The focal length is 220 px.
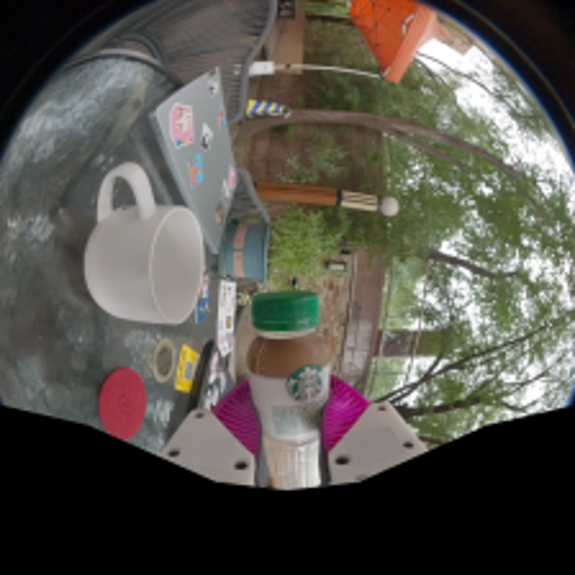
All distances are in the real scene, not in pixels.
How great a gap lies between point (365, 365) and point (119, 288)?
400.3 cm

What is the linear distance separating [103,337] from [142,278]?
11.3cm

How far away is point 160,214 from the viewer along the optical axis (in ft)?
0.39

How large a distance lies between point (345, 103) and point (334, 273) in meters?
2.73

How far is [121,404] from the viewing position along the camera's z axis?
16.2cm

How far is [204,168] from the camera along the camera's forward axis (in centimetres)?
30.7

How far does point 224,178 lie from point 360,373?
3.89 metres

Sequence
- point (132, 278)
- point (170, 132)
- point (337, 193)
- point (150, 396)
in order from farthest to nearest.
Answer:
point (337, 193) > point (150, 396) > point (170, 132) > point (132, 278)

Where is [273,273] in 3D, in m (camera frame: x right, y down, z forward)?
(-0.031, -0.029, 0.495)

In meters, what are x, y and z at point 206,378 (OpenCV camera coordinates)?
(-0.154, 0.175, 0.383)

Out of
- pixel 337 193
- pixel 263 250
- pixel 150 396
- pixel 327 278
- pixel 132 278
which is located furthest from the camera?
pixel 327 278

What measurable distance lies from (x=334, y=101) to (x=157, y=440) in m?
3.93

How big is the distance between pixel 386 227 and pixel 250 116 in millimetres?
2354

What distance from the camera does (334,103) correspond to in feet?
8.24

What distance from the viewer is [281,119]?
8.083 feet

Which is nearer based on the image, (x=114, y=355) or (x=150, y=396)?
(x=114, y=355)

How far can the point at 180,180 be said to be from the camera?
9.66 inches

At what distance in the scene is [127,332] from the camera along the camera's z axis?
19.2cm

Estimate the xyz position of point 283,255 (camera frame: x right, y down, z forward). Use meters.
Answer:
(-0.008, -0.065, 0.471)

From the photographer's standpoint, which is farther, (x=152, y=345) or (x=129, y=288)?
(x=152, y=345)

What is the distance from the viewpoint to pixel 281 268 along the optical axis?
0.49 meters

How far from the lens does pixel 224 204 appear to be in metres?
0.43

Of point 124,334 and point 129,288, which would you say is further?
point 124,334
